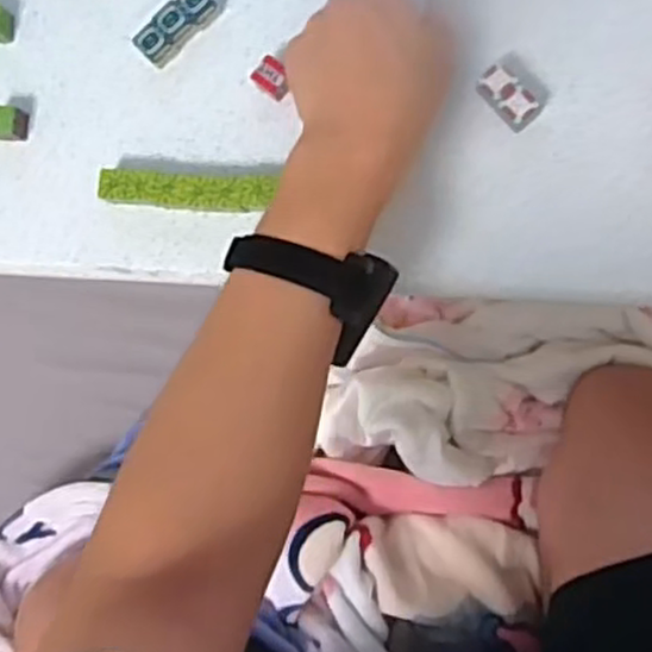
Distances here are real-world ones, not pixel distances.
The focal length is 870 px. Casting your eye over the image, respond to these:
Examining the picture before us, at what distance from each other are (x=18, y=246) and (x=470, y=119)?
340 mm

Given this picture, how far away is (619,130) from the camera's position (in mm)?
550

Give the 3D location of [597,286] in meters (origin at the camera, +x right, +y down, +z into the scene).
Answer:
(0.178, -0.027, 0.559)

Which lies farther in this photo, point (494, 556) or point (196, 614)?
point (494, 556)

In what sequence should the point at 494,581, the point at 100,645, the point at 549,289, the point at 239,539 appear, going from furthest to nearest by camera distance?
the point at 494,581
the point at 549,289
the point at 239,539
the point at 100,645

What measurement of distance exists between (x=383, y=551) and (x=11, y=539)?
0.36m

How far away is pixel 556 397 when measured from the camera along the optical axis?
2.540 ft

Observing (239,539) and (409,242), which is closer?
(239,539)

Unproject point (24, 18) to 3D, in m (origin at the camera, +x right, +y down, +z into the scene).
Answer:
(-0.225, -0.231, 0.645)

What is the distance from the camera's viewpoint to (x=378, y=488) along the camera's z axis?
778 millimetres

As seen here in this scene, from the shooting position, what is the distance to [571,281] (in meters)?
0.56

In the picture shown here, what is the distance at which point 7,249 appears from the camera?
25.41 inches

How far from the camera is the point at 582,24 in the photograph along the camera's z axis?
55.5 cm

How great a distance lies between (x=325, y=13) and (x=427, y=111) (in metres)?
0.09

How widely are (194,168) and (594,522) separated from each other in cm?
40.3

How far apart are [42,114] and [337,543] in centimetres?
40.7

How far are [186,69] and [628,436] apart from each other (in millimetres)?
442

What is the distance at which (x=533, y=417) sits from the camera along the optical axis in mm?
781

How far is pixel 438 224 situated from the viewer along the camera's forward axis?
1.872 ft

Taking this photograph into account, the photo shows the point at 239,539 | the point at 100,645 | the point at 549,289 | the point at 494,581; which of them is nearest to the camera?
the point at 100,645

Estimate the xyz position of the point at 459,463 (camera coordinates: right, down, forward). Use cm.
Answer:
(11.6, 11.7, 74.6)

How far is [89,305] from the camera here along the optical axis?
3.231 feet
